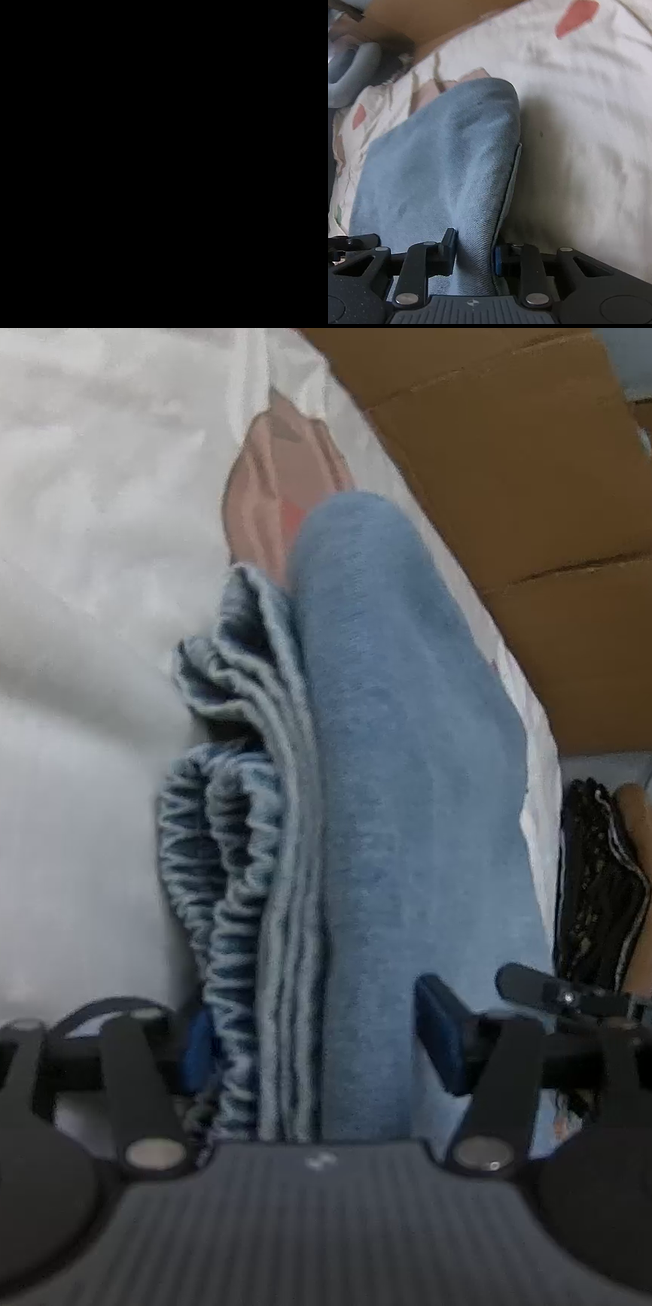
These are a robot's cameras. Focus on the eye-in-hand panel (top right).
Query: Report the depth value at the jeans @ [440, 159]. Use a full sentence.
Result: The z-distance from the camera to the jeans @ [440, 159] is 18.3 centimeters.
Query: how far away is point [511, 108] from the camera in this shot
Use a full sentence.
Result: The distance between the lens and point [511, 108] is 16.6 centimeters.
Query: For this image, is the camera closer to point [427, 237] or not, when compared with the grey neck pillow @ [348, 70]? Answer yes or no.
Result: Yes
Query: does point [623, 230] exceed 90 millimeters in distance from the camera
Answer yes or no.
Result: Yes
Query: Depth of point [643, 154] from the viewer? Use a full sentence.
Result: The z-distance from the camera to point [643, 154] is 12.9 centimeters.
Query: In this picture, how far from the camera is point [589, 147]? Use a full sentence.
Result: Point [589, 147] lies at roughly 16.1 centimeters from the camera.
